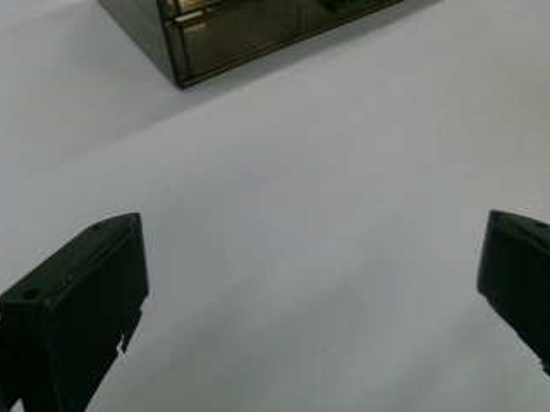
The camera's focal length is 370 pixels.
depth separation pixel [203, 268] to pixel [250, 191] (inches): 0.9
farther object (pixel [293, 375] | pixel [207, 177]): pixel [207, 177]
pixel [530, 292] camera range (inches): 3.0
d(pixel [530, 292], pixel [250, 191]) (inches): 4.2
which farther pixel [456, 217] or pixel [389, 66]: pixel [389, 66]
